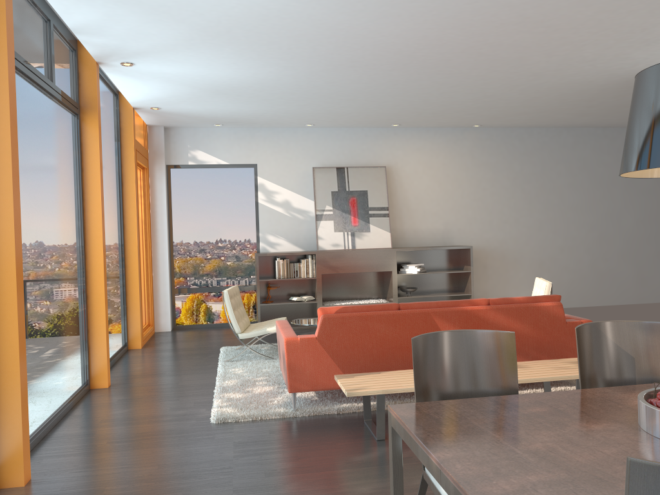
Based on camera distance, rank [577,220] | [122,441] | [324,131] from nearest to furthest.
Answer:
[122,441]
[324,131]
[577,220]

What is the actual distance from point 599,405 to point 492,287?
25.3 ft

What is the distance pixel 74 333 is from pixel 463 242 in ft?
21.3

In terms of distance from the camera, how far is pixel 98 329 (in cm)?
551

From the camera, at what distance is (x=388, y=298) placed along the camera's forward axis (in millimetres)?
8787

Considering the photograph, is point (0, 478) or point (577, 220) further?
point (577, 220)

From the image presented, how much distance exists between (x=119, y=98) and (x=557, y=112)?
6.27 m

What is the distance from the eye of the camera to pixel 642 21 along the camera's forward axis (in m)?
4.86

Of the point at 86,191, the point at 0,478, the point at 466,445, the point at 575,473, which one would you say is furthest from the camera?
the point at 86,191

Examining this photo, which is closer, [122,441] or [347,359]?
[122,441]

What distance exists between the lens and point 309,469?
3464 millimetres

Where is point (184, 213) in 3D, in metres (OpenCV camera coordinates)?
(-2.29, -0.45, 9.01)

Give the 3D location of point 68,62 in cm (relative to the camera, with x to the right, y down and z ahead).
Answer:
(-240, -166, 525)

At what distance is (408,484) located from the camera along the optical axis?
3.22 meters

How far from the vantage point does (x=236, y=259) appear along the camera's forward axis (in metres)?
9.15

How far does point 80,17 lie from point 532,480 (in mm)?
4447

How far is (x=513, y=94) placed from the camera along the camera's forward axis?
24.2 feet

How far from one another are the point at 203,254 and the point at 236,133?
1990 millimetres

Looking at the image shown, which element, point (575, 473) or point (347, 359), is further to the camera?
point (347, 359)

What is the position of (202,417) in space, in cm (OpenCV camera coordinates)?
(-101, 139, 452)

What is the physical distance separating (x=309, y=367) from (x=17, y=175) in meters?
2.42

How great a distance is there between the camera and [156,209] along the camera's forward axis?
8742 millimetres

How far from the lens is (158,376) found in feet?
19.5
